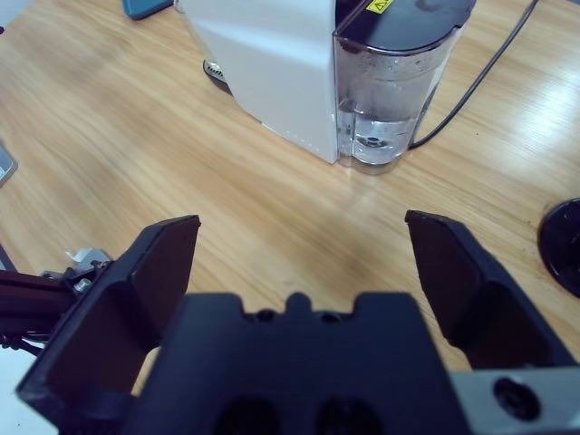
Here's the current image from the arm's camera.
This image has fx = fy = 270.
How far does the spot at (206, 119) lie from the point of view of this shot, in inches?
Roughly 15.9 inches from the viewpoint.
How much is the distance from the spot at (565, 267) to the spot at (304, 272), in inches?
Around 10.2 inches, point to point.
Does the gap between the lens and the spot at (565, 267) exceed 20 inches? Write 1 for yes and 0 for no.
0
